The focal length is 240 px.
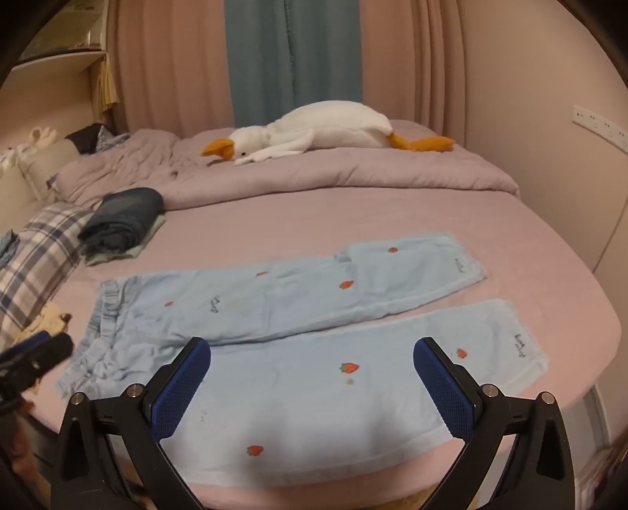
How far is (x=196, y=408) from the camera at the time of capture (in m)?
0.210

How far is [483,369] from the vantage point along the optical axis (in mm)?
219

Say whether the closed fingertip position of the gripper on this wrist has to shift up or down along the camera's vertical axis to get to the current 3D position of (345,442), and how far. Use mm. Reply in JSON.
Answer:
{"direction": "down", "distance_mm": 131}

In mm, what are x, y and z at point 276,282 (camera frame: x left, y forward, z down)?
(53, 343, 22)

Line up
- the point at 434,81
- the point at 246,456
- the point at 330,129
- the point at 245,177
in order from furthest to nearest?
the point at 434,81 > the point at 330,129 > the point at 245,177 > the point at 246,456

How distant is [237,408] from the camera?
21.4 centimetres

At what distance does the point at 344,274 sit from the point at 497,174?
2.429 feet

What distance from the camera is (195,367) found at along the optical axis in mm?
88

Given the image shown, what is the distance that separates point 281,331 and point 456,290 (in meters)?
0.265

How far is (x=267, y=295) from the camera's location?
0.313m

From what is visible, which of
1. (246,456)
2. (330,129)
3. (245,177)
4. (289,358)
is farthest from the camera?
(330,129)

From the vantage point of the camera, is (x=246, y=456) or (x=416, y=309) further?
(x=416, y=309)

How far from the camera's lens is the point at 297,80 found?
1008mm

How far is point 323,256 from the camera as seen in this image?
0.406 meters

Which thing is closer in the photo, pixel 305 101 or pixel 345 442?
pixel 345 442

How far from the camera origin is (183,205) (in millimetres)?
597

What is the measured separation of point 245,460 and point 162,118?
1591 mm

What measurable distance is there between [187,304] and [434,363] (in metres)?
0.318

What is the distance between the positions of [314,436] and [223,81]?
4.915ft

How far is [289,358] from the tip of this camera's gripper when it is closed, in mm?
153

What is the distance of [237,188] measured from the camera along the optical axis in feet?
1.973

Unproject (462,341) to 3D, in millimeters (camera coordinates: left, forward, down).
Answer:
(-189, 255, 95)

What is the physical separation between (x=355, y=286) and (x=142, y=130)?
140.5 centimetres

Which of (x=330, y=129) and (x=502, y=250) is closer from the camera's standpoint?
(x=502, y=250)

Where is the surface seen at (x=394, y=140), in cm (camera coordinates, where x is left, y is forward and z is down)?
(-28.3, 72.8, -44.2)

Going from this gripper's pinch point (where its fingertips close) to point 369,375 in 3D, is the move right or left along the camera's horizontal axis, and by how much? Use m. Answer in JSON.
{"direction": "right", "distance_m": 0.060}

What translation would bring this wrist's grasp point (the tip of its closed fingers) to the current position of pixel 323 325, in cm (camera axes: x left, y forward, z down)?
(-1.1, 16.2, 3.6)
